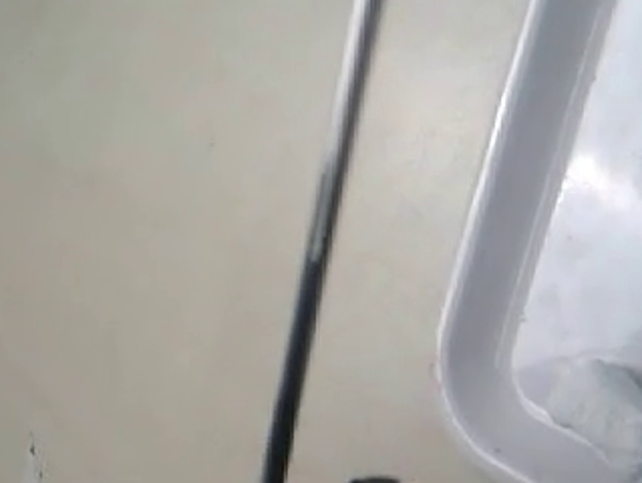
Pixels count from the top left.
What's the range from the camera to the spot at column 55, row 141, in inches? 18.5 in.
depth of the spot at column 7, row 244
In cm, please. 50.4 cm.
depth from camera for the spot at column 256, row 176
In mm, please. 348 mm.
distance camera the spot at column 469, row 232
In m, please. 0.261 m.
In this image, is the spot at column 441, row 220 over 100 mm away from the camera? Yes.
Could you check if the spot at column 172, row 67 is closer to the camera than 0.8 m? Yes.
